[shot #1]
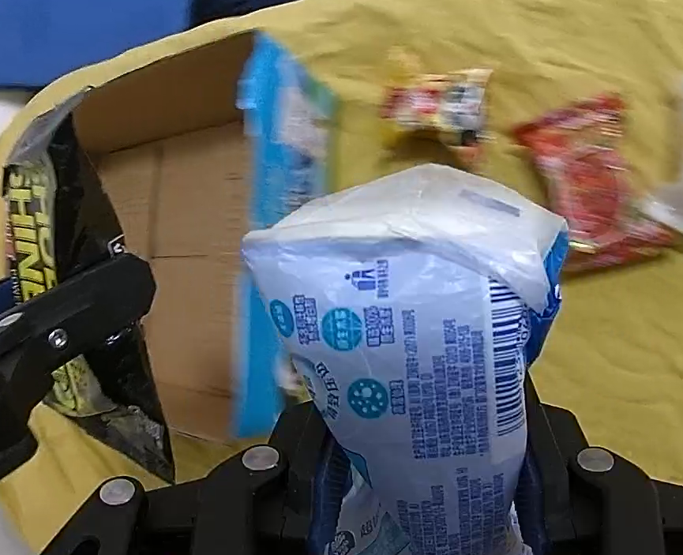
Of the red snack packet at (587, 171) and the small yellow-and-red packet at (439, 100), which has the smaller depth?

the red snack packet

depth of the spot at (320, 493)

approximately 77 mm

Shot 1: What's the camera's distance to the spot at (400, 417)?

approximately 75 mm

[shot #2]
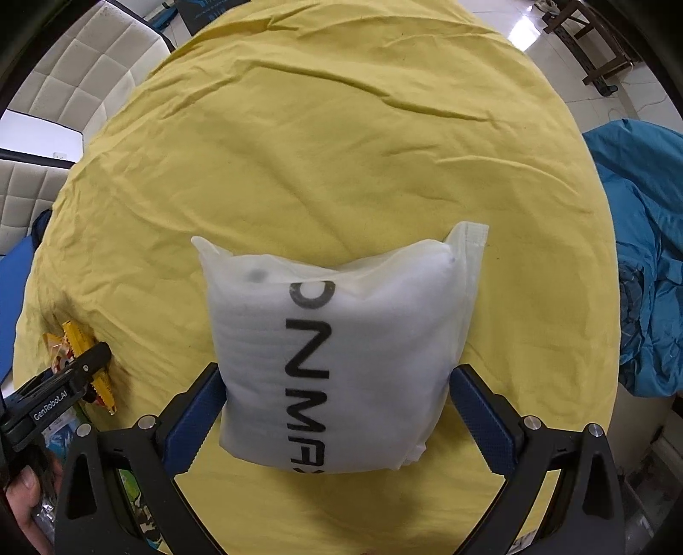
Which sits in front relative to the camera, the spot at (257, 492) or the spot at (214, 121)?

the spot at (214, 121)

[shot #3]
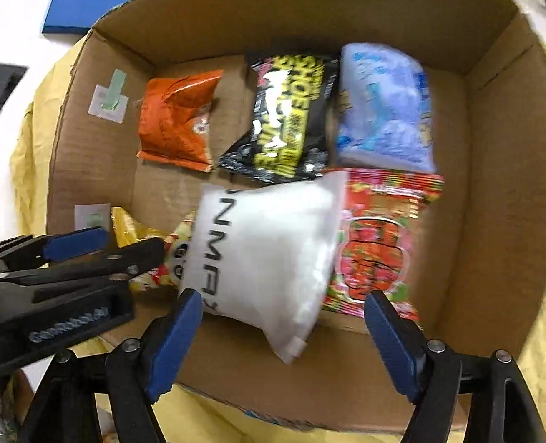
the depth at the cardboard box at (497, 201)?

approximately 125 mm

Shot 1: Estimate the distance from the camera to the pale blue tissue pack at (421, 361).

approximately 71 mm

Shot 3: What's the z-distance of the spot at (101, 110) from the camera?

approximately 170 mm

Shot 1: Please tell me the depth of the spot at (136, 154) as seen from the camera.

approximately 445 mm

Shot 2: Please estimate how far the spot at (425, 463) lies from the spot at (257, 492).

approximately 106 mm

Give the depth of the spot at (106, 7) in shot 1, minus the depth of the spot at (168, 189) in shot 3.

500 mm

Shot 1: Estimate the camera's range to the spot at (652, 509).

approximately 58 mm

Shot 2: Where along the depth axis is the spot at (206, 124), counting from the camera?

approximately 104 mm

